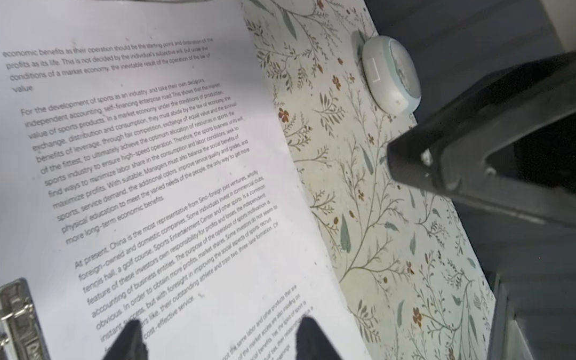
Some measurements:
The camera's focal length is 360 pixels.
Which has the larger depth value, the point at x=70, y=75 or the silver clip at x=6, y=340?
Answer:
point at x=70, y=75
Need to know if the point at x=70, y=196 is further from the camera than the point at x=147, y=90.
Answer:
No
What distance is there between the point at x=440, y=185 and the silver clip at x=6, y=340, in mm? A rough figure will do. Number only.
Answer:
168
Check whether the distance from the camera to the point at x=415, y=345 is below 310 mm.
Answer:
No
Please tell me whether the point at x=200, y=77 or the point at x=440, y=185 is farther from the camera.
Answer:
point at x=200, y=77
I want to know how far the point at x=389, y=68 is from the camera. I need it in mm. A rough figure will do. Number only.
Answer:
475
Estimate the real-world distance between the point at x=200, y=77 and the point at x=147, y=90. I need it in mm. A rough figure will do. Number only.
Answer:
49
